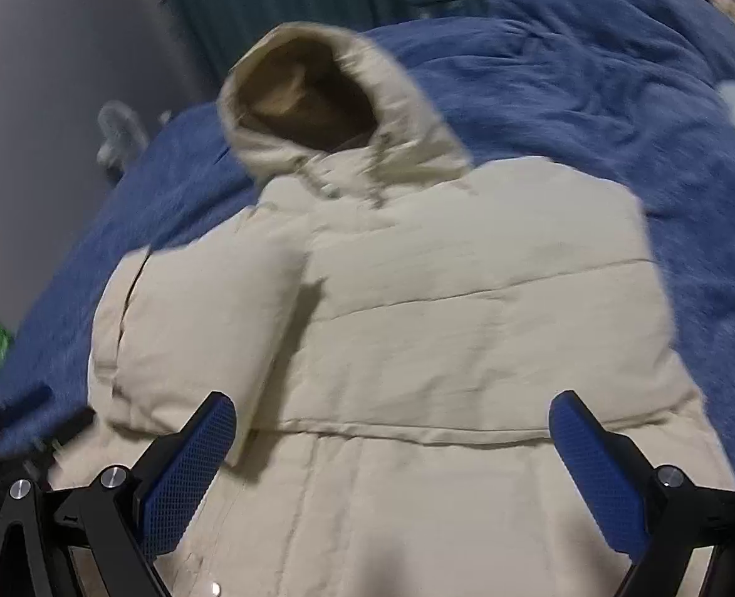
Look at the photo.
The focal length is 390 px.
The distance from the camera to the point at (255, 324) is 26.4 centimetres.
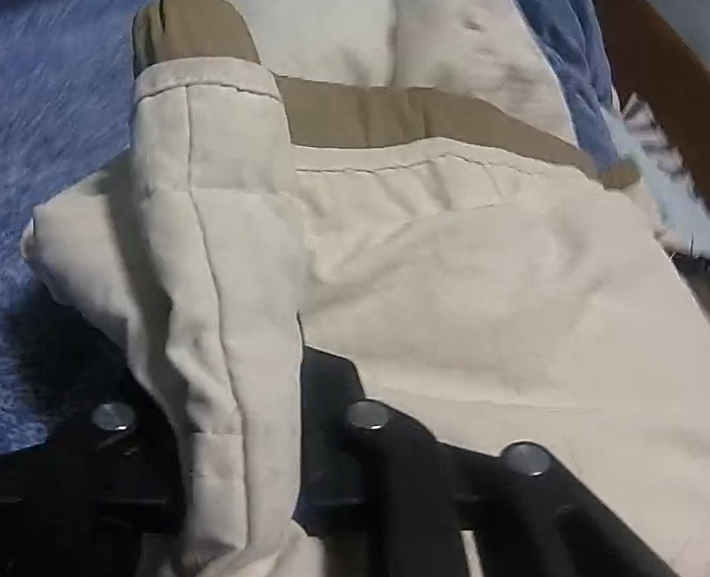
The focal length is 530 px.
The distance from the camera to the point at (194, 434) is 7.6 centimetres.
